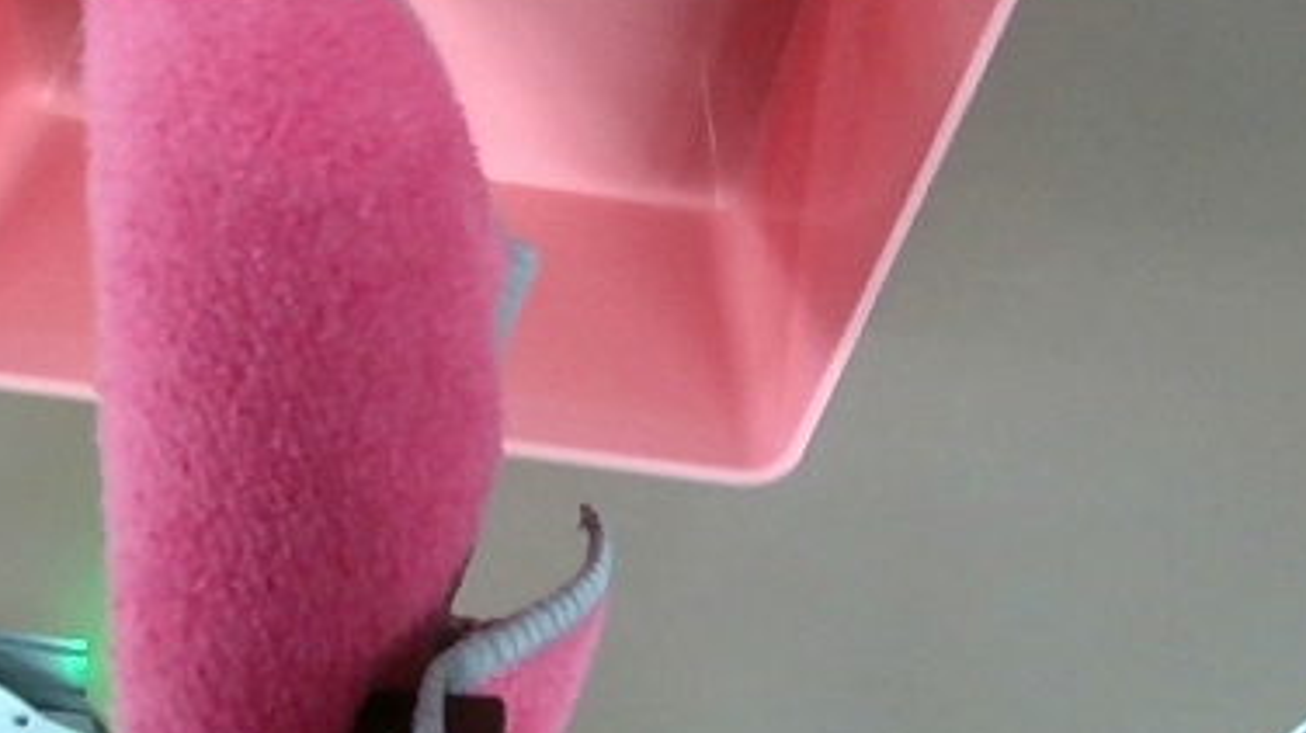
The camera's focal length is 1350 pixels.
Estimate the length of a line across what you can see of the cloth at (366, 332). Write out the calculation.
Real size ≈ 5.1 cm
Edge pixels: (103, 347), (509, 325)
Apparent size = √((509 - 103)² + (347 - 325)²) = 407 px
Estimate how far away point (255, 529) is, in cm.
15.1
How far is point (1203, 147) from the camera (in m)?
0.403
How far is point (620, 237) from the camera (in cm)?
41.5
